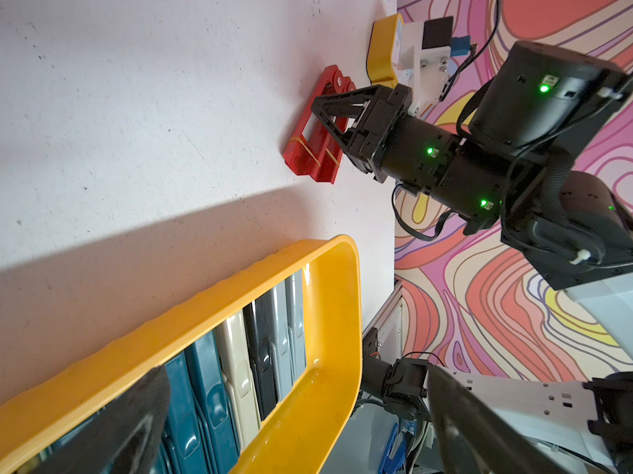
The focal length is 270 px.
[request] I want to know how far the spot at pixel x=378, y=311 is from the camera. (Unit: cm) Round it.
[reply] Roughly 65 cm
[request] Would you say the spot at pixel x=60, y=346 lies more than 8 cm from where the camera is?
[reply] Yes
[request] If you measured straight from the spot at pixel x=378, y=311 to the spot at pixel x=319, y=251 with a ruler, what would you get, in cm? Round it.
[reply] Roughly 44 cm
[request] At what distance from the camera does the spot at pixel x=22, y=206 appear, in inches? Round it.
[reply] Roughly 5 in
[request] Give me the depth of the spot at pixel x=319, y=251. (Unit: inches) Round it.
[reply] Roughly 10 in
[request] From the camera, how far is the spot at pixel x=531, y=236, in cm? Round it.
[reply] Roughly 22 cm
